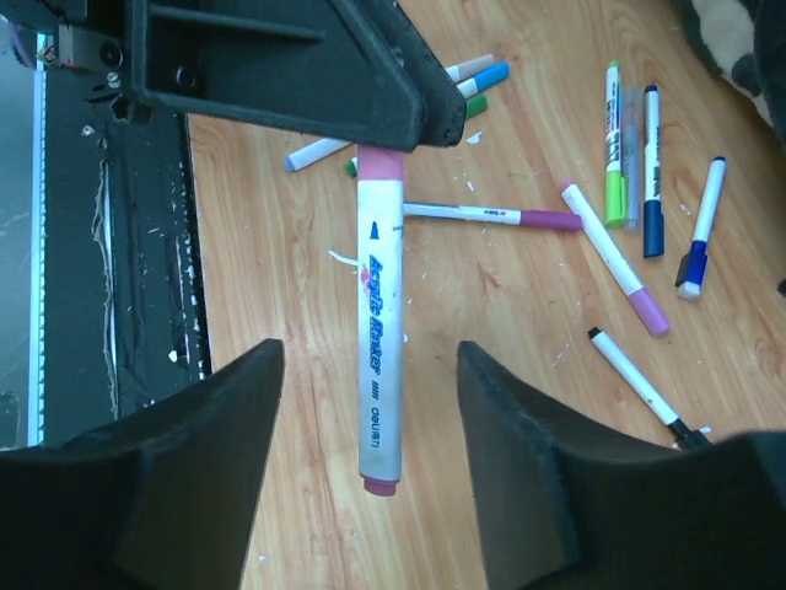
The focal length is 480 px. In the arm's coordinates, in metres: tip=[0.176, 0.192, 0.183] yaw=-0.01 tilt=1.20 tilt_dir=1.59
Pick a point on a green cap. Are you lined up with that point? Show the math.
Green cap: pixel (475, 105)
Spot straight below the gripper: (368, 354)
Offset right in the image ≈ 0.062 m
Offset up in the image ≈ 0.229 m
Image right, in the arm's axes = (cos(yaw), sin(yaw)) = (cos(-0.01), sin(-0.01)) = (1.000, -0.010)
Image up, in the arm's axes = (-sin(yaw), cos(yaw)) = (0.010, 1.000)
Move = offset right × image right + offset up × image up = 0.062 × (1.000, -0.010) + 0.229 × (0.010, 1.000) = (0.064, 0.228) m
Goal = tip + move = (0.176, 0.192) + (0.064, 0.228) = (0.240, 0.420) m
Distance to move = √(0.064² + 0.228²) = 0.237 m
Lined up (within 0.02 m)? 0.237 ≥ 0.02, so no
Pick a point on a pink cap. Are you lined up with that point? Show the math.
Pink cap: pixel (642, 301)
Spot straight below the gripper: (368, 354)
Offset right in the image ≈ 0.160 m
Offset up in the image ≈ 0.065 m
Image right, in the arm's axes = (cos(yaw), sin(yaw)) = (cos(-0.01), sin(-0.01)) = (1.000, -0.010)
Image up, in the arm's axes = (-sin(yaw), cos(yaw)) = (0.010, 1.000)
Move = offset right × image right + offset up × image up = 0.160 × (1.000, -0.010) + 0.065 × (0.010, 1.000) = (0.161, 0.063) m
Goal = tip + move = (0.176, 0.192) + (0.161, 0.063) = (0.337, 0.255) m
Distance to move = √(0.161² + 0.063²) = 0.173 m
Lined up (within 0.02 m)? 0.173 ≥ 0.02, so no
